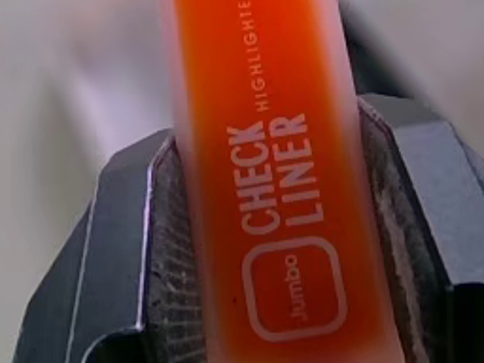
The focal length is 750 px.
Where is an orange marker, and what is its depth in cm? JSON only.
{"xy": [303, 348], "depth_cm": 8.9}
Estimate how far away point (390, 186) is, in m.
0.081
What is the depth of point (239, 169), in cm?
9.5
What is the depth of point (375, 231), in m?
0.091
